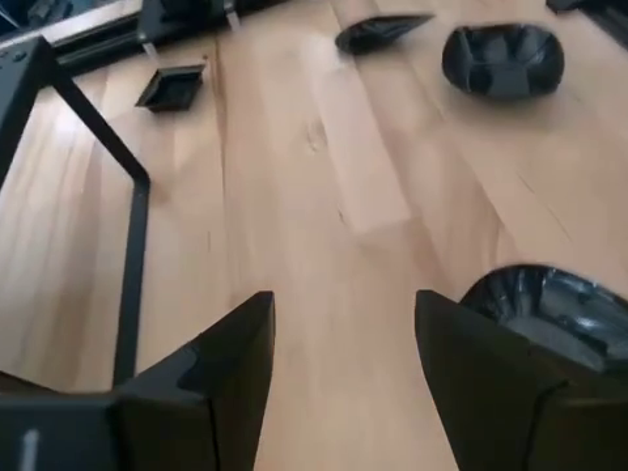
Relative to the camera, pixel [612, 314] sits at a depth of 200mm.
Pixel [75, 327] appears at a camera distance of 304mm.
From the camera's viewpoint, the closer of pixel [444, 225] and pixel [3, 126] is pixel [3, 126].
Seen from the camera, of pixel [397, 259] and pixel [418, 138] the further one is pixel [418, 138].
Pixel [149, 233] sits 340mm from the camera.
